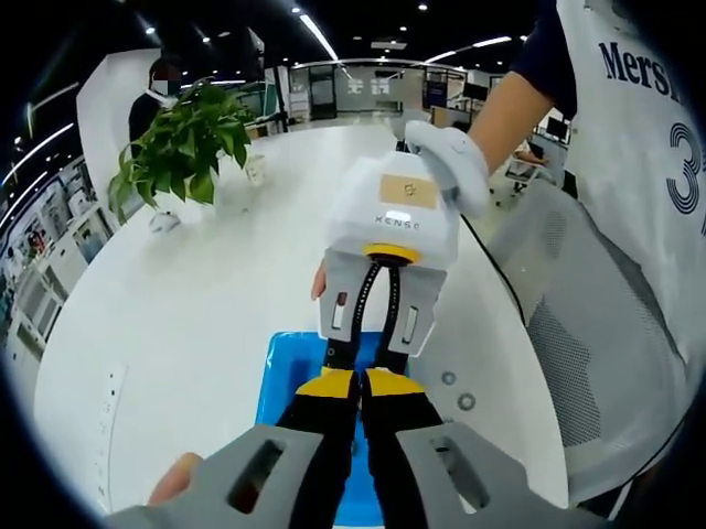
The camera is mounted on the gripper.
From the lens, pixel column 222, row 365 is about 0.224 meters away.
The estimated depth of pixel column 340, row 74 from the camera is 4.347 meters.
In this image, the depth of pixel column 362, row 168 is roughly 0.105 meters.
From the camera's viewpoint, the farther of pixel column 196, row 378 and pixel column 431, row 256 is pixel column 196, row 378.
